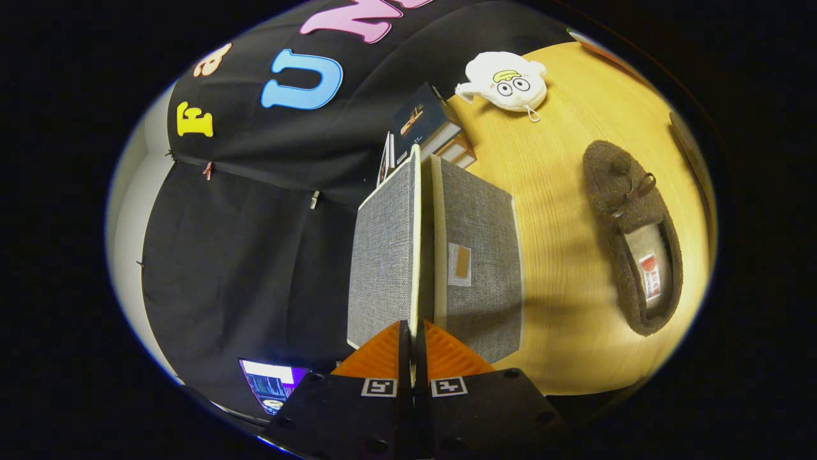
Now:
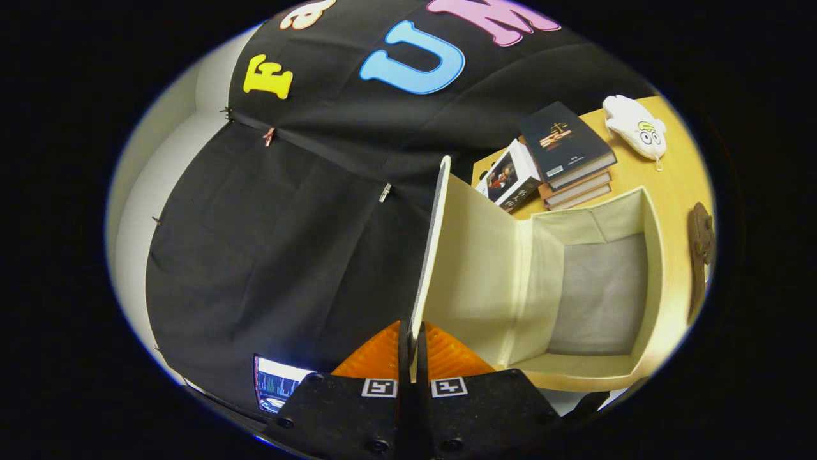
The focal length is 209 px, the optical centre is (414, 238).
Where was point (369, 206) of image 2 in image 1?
[303, 214]
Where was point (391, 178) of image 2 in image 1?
[317, 185]
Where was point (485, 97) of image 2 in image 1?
[370, 96]
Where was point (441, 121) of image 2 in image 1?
[339, 128]
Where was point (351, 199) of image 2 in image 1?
[285, 210]
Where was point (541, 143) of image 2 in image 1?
[401, 131]
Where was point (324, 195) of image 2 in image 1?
[262, 212]
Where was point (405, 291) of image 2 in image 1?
[350, 285]
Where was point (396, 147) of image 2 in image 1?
[311, 158]
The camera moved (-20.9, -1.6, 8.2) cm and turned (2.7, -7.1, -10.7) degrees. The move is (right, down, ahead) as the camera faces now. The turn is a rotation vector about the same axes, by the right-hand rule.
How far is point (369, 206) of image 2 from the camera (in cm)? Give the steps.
Same point in image 1: (303, 214)
Lens distortion: too large to triangulate
Estimated depth ≈ 94.6 cm
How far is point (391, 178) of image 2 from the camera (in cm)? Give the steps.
Same point in image 1: (317, 185)
Lens distortion: too large to triangulate
Estimated depth ≈ 96.0 cm
